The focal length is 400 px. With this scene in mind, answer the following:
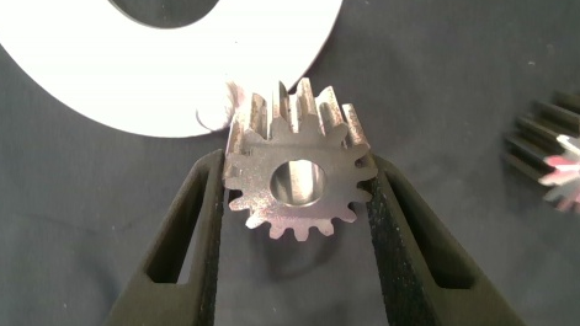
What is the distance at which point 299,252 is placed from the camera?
215mm

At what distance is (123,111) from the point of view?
160mm

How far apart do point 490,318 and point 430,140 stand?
0.443 feet

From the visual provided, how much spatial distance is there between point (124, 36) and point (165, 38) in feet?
0.050

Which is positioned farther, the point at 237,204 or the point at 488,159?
the point at 488,159

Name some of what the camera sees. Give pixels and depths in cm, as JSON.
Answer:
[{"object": "white disc", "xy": [174, 74], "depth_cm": 15.8}, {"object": "smaller gear", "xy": [259, 188], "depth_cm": 10.9}]

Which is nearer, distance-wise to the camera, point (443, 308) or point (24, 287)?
point (443, 308)

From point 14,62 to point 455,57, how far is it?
18.5 centimetres

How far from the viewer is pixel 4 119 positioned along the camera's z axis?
0.161m

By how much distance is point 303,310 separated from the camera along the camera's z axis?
233 millimetres

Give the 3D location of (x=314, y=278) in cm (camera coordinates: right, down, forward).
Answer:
(1.3, 6.5, 22.5)

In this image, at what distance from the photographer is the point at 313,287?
0.227 m

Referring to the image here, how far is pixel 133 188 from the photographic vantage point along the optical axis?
0.602 feet

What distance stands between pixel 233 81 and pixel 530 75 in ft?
0.446

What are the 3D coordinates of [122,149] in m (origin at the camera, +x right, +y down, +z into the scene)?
(-0.076, -0.006, 0.175)

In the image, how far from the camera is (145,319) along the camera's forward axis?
0.067 meters

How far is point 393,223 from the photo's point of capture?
0.312ft

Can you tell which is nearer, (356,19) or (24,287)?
(356,19)
